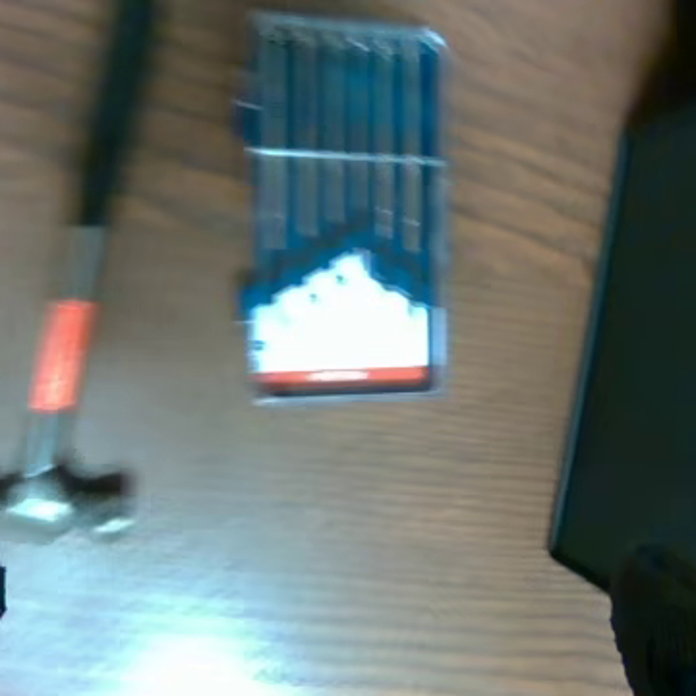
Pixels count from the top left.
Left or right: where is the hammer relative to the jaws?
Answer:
Looks like left.
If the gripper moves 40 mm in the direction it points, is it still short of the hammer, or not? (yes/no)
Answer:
Yes.
